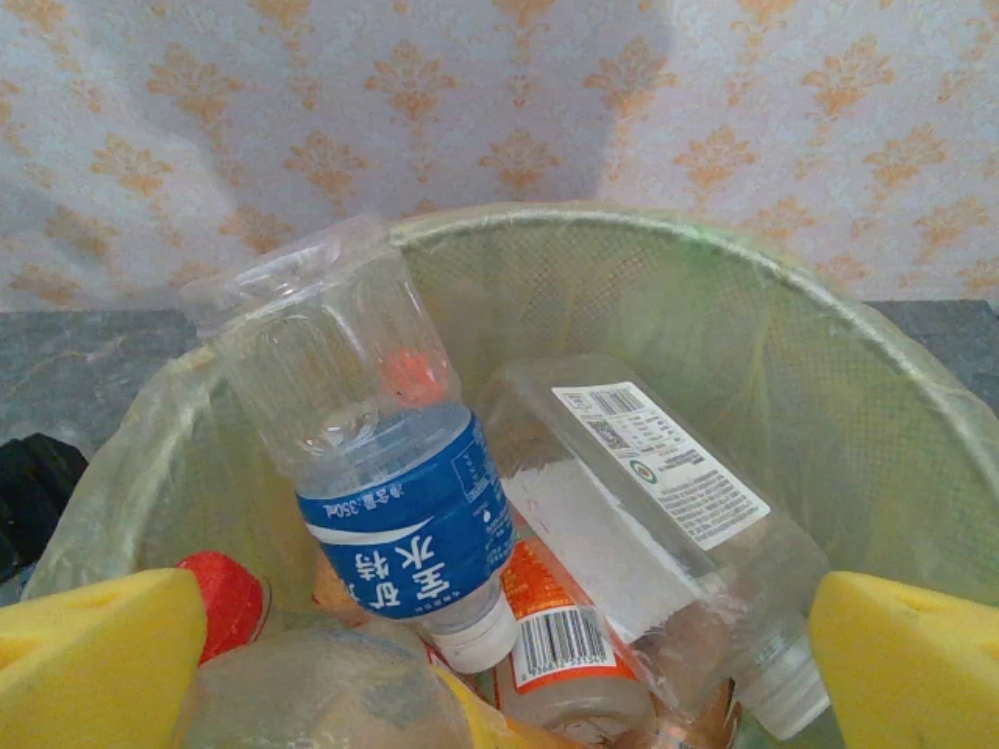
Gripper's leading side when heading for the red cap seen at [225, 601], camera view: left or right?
left

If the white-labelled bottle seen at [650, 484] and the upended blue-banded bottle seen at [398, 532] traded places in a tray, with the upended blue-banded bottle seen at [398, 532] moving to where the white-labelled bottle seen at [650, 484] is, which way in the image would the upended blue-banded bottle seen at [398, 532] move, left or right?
right

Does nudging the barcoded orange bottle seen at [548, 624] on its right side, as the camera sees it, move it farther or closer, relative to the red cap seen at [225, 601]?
closer

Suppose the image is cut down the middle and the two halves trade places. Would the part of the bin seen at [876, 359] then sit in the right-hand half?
no

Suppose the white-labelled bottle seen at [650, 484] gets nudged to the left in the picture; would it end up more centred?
yes

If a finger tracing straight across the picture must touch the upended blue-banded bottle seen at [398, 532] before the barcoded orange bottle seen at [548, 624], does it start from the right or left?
left

